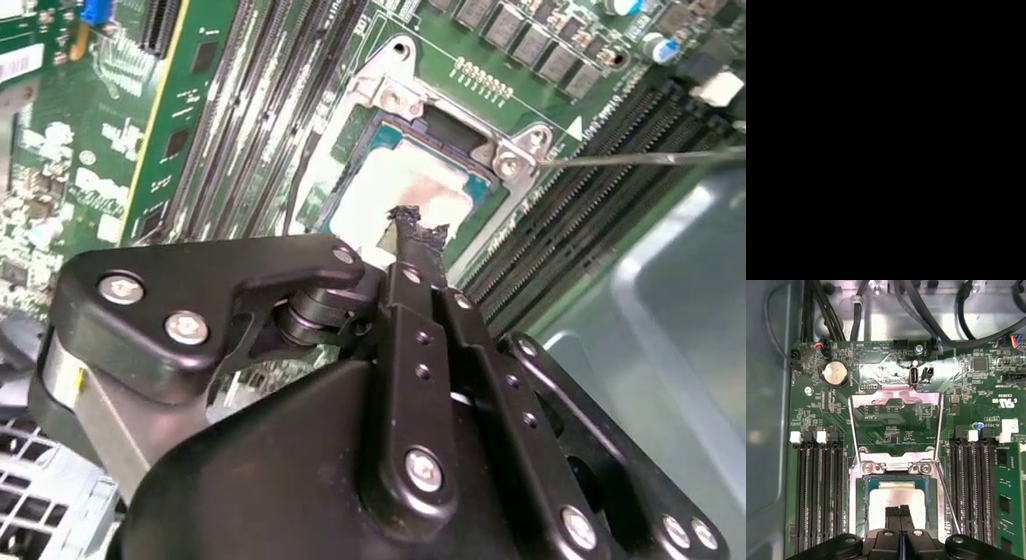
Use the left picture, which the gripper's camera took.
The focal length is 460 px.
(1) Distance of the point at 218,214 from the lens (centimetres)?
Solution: 17.9 centimetres
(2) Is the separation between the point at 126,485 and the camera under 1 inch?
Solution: no
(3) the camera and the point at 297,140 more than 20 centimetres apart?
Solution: no
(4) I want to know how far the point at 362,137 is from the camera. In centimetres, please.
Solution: 16.1 centimetres
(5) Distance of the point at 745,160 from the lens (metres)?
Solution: 0.159 metres
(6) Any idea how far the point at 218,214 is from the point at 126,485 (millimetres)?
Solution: 130 millimetres
